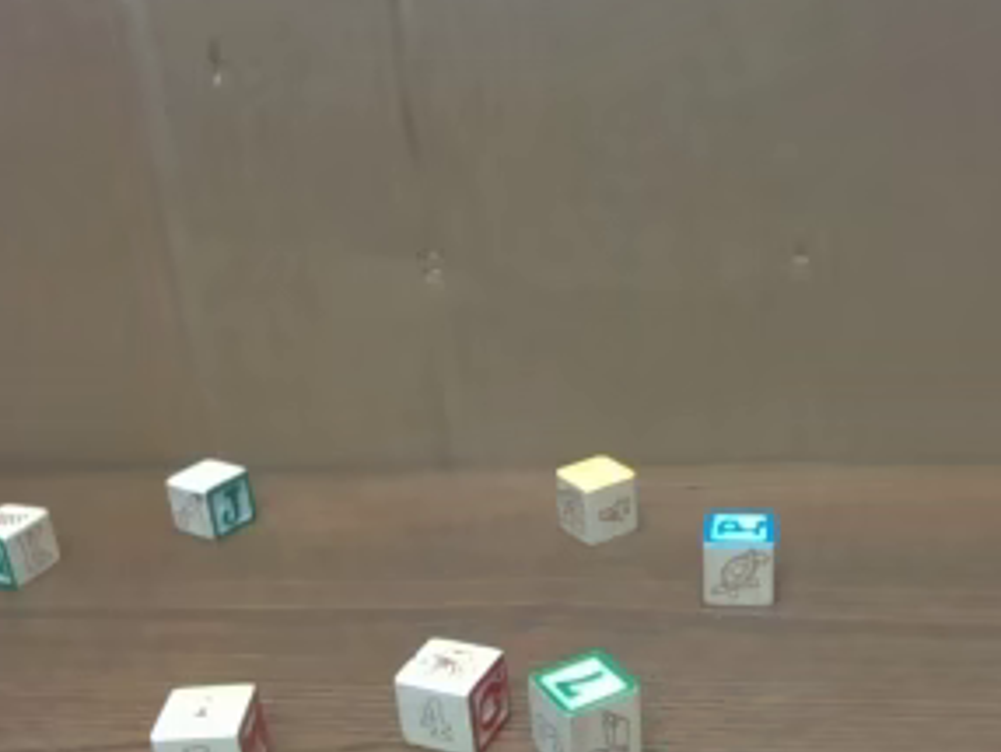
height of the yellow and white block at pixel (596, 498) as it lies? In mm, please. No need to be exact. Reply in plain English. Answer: I'd say 33mm.
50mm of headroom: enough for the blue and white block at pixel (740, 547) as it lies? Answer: yes
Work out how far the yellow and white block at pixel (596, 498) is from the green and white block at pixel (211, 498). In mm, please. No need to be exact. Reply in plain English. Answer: Close to 200mm.
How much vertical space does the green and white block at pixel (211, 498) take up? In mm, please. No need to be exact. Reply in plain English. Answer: It stands 32mm high.
